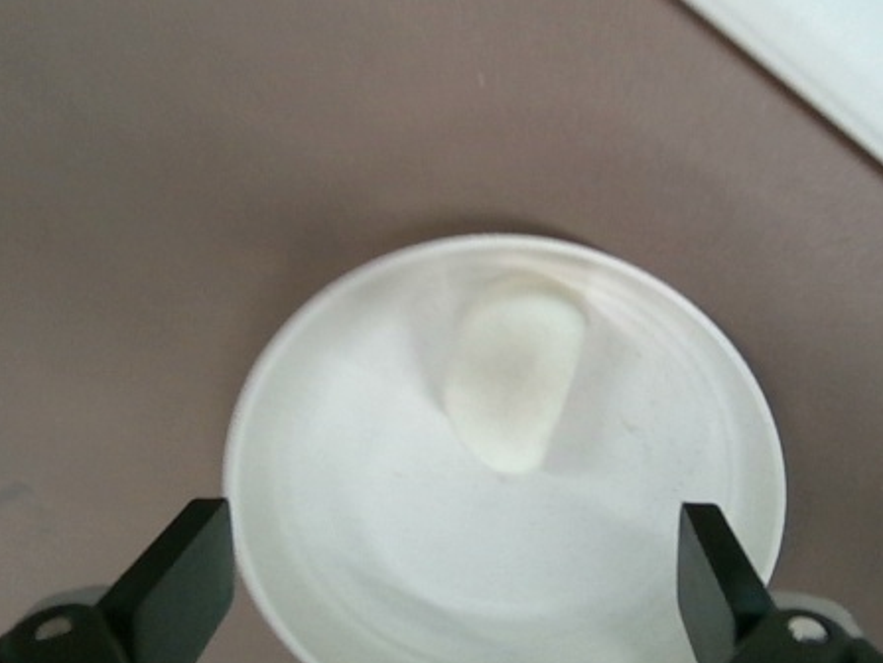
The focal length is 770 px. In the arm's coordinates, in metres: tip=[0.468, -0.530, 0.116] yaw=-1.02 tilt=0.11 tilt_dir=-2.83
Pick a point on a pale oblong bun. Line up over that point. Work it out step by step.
Pale oblong bun: pixel (515, 371)
Going straight down, the gripper lands at: (476, 410)
Offset right in the picture ≈ 0.012 m
Offset up in the picture ≈ 0.012 m
Picture right, in the arm's axes = (cos(yaw), sin(yaw)) = (cos(-1.02), sin(-1.02)) = (0.523, -0.852)
Picture up, in the arm's axes = (-sin(yaw), cos(yaw)) = (0.852, 0.523)
Move = offset right * picture right + offset up * picture up = 0.012 * (0.523, -0.852) + 0.012 * (0.852, 0.523) = (0.017, -0.004) m
New position = tip + move = (0.468, -0.530) + (0.017, -0.004) = (0.485, -0.534) m
Distance to move = sqrt(0.017^2 + (-0.004)^2) = 0.017 m
Lined up already (within 0.02 m)? 0.017 < 0.02, so yes
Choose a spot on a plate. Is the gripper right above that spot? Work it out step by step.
Plate: pixel (625, 579)
Going straight down, the gripper lands at: (476, 410)
Offset right in the picture ≈ 0.053 m
Offset up in the picture ≈ -0.084 m
Picture right, in the arm's axes = (cos(yaw), sin(yaw)) = (cos(-1.02), sin(-1.02)) = (0.523, -0.852)
Picture up, in the arm's axes = (-sin(yaw), cos(yaw)) = (0.852, 0.523)
Move = offset right * picture right + offset up * picture up = 0.053 * (0.523, -0.852) + (-0.084) * (0.852, 0.523) = (-0.044, -0.089) m
New position = tip + move = (0.468, -0.530) + (-0.044, -0.089) = (0.424, -0.619) m
Distance to move = sqrt((-0.044)^2 + (-0.089)^2) = 0.099 m
Lined up (within 0.02 m)? 0.099 >= 0.02, so no
